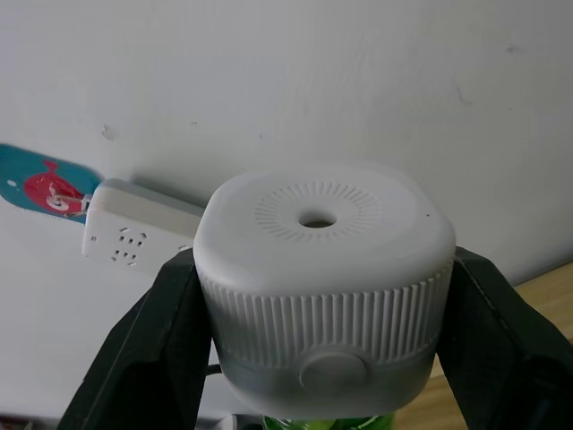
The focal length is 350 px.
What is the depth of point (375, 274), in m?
0.063
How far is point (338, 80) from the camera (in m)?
0.199
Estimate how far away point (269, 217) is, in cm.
8.3
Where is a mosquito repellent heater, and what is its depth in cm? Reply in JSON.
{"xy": [321, 288], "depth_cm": 6.3}
